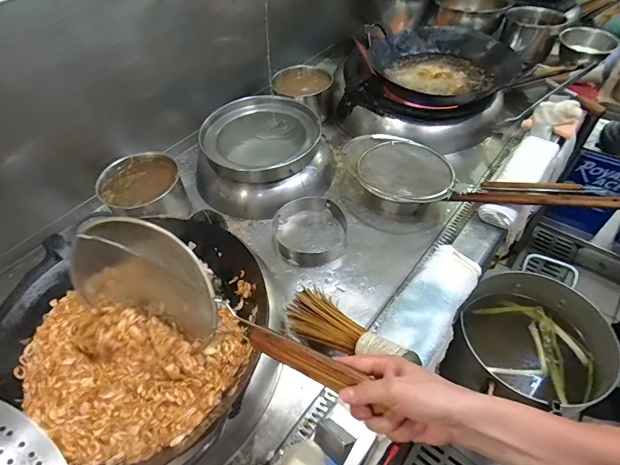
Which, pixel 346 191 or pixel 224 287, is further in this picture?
pixel 346 191

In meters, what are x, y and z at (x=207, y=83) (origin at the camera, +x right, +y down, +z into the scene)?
(-0.345, -0.500, 1.231)

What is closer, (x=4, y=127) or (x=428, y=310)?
(x=428, y=310)

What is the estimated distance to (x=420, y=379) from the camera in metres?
0.356

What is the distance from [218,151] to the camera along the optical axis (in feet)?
3.174

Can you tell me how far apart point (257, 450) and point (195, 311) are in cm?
28.1

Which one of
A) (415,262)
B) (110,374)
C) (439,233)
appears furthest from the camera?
(439,233)

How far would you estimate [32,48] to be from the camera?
0.946 metres

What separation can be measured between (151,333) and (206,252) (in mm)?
206

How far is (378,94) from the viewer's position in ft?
3.660

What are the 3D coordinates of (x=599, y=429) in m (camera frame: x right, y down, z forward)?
(0.260, 0.177, 0.329)

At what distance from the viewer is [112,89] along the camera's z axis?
1054 millimetres

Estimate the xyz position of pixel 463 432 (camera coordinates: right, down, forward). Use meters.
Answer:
(0.143, 0.187, 0.342)

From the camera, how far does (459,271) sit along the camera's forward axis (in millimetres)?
698

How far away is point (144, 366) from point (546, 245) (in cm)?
178.2

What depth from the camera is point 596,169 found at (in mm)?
1332

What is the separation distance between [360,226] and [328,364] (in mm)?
552

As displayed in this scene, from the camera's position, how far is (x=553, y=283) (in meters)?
0.882

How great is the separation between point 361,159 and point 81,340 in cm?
74.5

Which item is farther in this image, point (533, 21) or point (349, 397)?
point (533, 21)

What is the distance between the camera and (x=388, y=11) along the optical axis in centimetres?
143.3

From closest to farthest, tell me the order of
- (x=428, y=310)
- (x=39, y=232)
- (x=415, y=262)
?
(x=428, y=310) → (x=415, y=262) → (x=39, y=232)

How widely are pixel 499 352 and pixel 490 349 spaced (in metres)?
0.022
